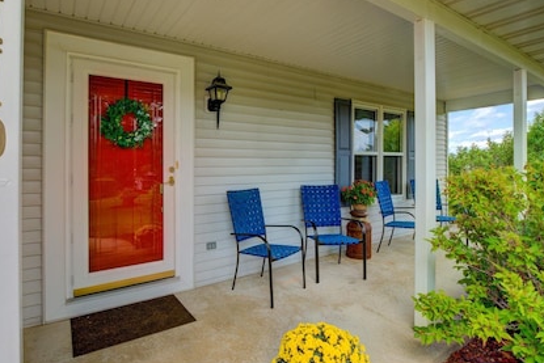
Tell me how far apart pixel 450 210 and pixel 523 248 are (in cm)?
52

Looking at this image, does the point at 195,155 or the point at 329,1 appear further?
the point at 195,155

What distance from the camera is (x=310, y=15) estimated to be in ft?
8.54

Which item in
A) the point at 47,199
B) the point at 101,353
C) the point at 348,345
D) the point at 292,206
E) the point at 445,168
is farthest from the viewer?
the point at 445,168

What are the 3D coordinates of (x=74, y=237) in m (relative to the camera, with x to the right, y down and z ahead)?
(-1.69, 0.48, 2.40)

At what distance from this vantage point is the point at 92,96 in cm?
251

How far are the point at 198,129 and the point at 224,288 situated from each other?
167 cm

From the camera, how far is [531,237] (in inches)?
80.1

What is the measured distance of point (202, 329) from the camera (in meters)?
2.23

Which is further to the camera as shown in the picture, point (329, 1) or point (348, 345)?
point (329, 1)

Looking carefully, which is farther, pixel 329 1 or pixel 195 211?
pixel 195 211

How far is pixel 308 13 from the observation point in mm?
2578

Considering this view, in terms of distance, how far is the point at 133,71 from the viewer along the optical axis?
2713 mm

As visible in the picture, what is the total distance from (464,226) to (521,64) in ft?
8.31

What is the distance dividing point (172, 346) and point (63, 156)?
5.69 ft

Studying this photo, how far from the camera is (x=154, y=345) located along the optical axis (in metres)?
2.02

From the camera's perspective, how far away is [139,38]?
2.73 meters

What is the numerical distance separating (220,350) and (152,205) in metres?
1.51

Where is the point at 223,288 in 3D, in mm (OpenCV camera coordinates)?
(-514, 1102, 3017)

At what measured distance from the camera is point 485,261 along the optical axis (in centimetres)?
215

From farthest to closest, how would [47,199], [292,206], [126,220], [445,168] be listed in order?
[445,168] > [292,206] > [126,220] > [47,199]

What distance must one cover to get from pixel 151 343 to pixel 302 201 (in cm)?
247

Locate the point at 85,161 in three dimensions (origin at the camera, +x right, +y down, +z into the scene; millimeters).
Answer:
(-1622, -168, 2468)
